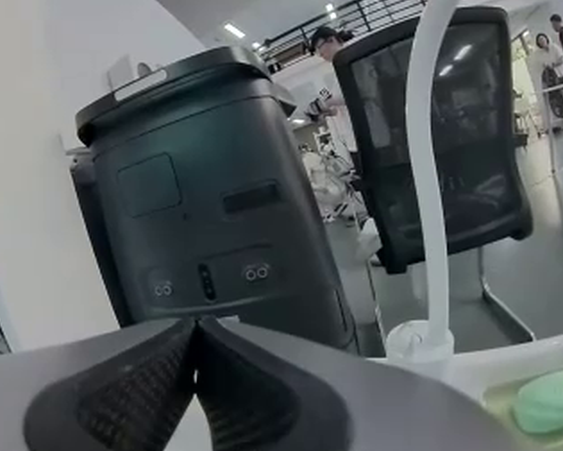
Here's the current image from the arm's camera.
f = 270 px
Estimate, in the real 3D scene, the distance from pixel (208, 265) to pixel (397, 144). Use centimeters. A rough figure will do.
56 centimeters.
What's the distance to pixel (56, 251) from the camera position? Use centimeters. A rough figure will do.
46 centimeters.
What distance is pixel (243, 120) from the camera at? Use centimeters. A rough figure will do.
54 centimeters.
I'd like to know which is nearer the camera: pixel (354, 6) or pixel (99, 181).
Pixel (99, 181).
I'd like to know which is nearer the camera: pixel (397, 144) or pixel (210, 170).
Pixel (210, 170).
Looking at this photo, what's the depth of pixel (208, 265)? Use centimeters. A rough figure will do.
59 centimeters.
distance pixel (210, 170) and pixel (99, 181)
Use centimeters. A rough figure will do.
31 centimeters.
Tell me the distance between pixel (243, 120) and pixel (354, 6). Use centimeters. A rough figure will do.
603 centimeters.
